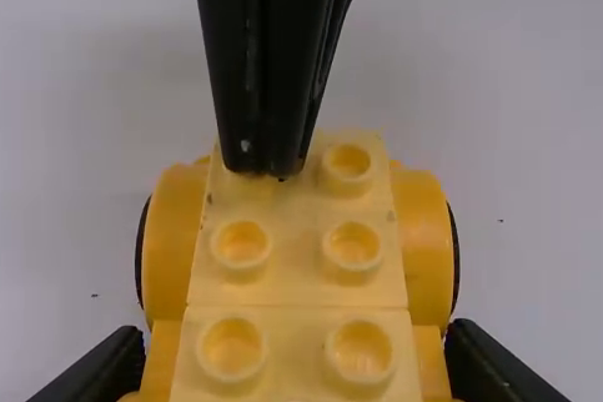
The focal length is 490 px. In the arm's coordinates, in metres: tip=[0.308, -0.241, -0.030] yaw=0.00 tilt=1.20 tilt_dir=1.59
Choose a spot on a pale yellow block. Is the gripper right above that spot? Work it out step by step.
Pale yellow block: pixel (301, 387)
Spot straight below the gripper: (294, 351)
Error right in the image ≈ 0.003 m
Error up in the image ≈ -0.016 m
Image right, in the arm's axes = (cos(yaw), sin(yaw)) = (cos(0.00), sin(0.00)) = (1.000, 0.000)
Image up, in the arm's axes = (-sin(yaw), cos(yaw)) = (0.000, 1.000)
Move = error right × image right + error up × image up = 0.003 × (1.000, 0.000) + (-0.016) × (0.000, 1.000) = (0.003, -0.016) m
Goal = tip + move = (0.308, -0.241) + (0.003, -0.016) = (0.311, -0.257) m
Distance to move = √(0.003² + (-0.016)²) = 0.016 m
Lined up (within 0.02 m)? 0.016 < 0.02, so yes
